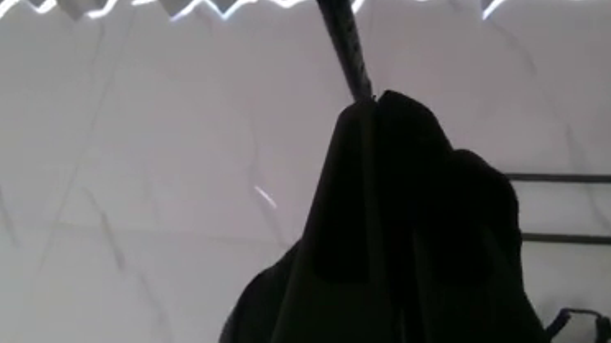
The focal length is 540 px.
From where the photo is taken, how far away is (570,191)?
1167mm

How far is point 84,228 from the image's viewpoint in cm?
143.1

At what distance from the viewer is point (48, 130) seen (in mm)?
1582

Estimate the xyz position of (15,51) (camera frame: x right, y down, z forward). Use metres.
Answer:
(-0.924, -0.386, 1.722)

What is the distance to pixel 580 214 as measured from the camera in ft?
3.755

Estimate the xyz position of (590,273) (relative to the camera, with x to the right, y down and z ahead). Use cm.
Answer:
(59.9, 21.4, 109.8)

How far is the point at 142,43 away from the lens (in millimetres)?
1621

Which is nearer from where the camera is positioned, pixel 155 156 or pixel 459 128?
pixel 459 128

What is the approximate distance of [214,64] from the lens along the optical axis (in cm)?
152.9

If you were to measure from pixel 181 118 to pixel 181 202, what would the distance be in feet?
0.808

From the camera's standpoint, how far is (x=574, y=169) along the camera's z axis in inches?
46.64

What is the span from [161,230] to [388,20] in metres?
0.822

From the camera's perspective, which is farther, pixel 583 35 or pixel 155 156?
pixel 155 156

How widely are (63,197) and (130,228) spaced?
23.8 centimetres

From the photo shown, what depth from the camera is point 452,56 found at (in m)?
1.361

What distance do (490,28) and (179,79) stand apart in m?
0.875

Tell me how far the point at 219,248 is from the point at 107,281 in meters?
0.291

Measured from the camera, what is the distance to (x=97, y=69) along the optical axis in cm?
161.8

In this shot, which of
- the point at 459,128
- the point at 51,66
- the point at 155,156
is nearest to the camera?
the point at 459,128

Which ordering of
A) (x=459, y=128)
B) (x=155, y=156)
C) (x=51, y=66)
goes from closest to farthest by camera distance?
(x=459, y=128)
(x=155, y=156)
(x=51, y=66)

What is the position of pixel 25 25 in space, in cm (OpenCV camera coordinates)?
(-91.1, -47.9, 174.7)

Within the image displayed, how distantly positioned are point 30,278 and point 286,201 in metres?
0.688

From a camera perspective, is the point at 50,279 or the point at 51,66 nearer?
the point at 50,279
